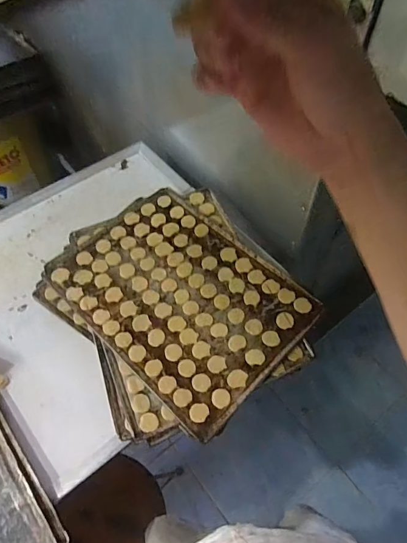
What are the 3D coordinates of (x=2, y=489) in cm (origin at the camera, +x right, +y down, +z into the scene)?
(-30.7, 33.4, 58.7)

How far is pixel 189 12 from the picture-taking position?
211 mm

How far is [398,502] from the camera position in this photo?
1263mm

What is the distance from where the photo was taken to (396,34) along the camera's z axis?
16.99 inches

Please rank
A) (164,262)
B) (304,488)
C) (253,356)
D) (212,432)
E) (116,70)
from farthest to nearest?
(304,488), (116,70), (164,262), (253,356), (212,432)

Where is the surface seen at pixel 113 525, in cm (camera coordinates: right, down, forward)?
(-18.3, 51.6, 77.3)

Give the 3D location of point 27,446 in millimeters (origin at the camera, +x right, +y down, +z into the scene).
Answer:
(-286, 285, 625)

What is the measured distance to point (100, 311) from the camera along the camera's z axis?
2.355 feet

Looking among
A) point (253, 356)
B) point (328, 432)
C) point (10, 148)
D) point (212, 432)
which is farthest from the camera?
point (10, 148)

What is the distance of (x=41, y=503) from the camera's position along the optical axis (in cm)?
57.6

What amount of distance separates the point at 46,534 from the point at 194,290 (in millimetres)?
447

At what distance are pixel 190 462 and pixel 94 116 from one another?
1266 mm

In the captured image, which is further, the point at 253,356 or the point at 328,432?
the point at 328,432

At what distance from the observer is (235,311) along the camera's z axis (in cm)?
71.6

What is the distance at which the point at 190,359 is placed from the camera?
669 mm

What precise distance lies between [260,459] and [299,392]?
313 millimetres

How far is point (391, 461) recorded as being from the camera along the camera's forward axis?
51.13 inches

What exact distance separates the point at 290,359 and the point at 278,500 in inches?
32.57

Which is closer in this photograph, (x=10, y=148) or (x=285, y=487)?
(x=285, y=487)

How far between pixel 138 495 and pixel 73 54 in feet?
4.157

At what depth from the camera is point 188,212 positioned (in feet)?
2.770

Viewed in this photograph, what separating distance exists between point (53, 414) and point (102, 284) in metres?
0.247

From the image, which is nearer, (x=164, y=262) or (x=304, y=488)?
(x=164, y=262)
